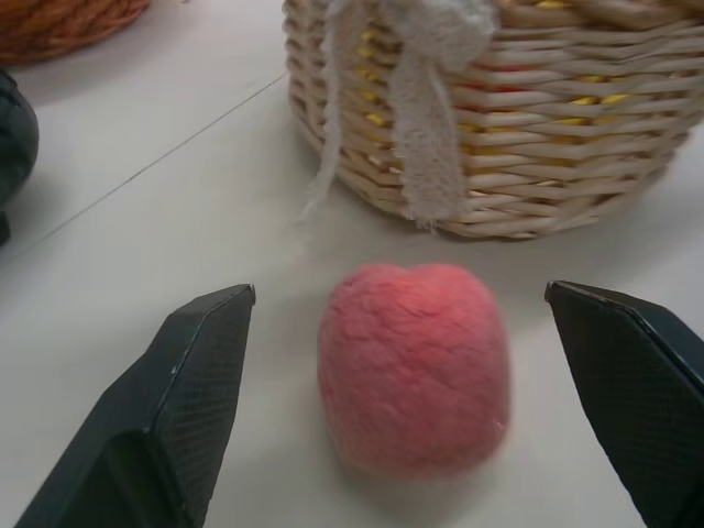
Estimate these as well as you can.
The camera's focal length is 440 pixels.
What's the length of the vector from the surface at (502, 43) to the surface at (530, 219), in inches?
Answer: 2.9 in
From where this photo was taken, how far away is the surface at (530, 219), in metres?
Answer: 0.173 m
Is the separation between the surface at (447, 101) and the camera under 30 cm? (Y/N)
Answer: Y
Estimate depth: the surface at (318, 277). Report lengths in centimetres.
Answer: 18.9 cm
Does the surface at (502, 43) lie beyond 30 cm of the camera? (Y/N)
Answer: N
